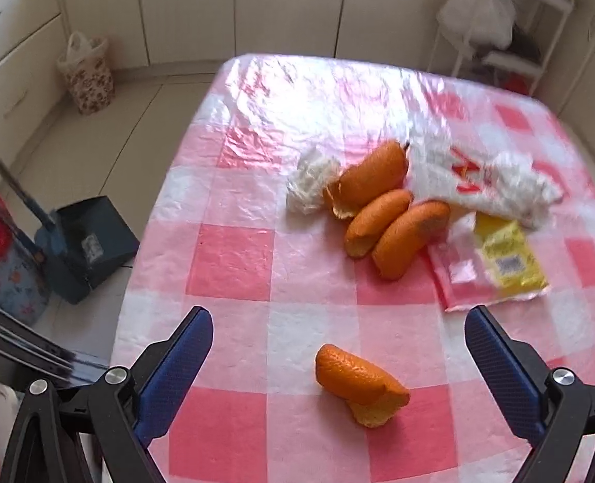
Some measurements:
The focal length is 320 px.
true distance the spot at pixel (219, 247) to the loose orange peel @ (360, 382): 5.0 inches.
the pink checked cloth @ (247, 257) depth estimate: 8.3 inches.
more distant: the loose orange peel @ (360, 382) or the crumpled white tissue @ (310, 185): The crumpled white tissue.
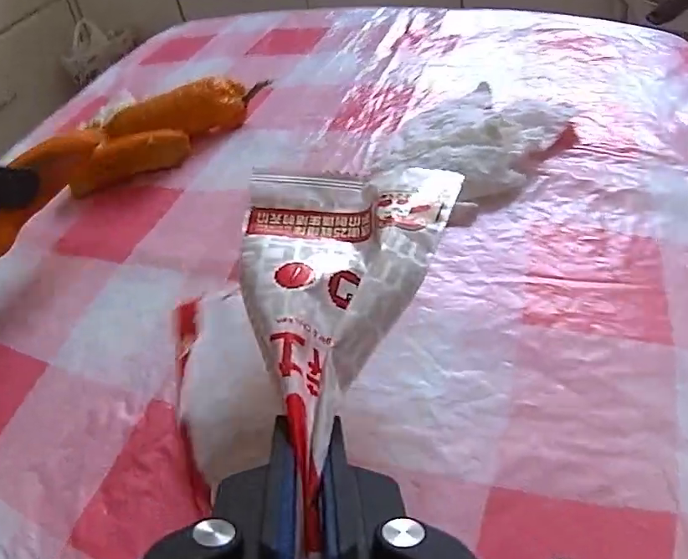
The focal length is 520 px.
true distance the spot at pixel (182, 318) to the spot at pixel (644, 310): 6.5 inches.
the spot at pixel (212, 226) depth estimate: 8.7 inches.
more distant: the spot at pixel (604, 433) or the spot at pixel (84, 13): The spot at pixel (84, 13).
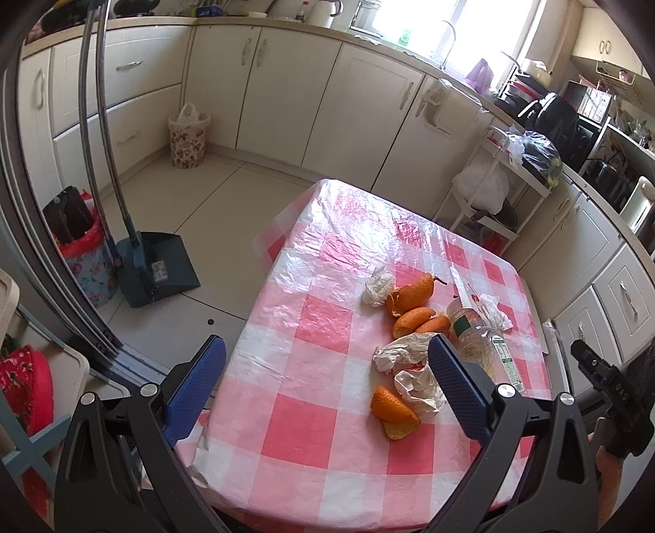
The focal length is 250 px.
true distance the dark dustpan @ (160, 267) to the spot at pixel (271, 193): 24.0 inches.
the larger crumpled tissue wad @ (414, 369) depth estimate: 8.7 inches.
more distant: the dark dustpan @ (160, 267) or the small crumpled tissue @ (379, 286): The dark dustpan.
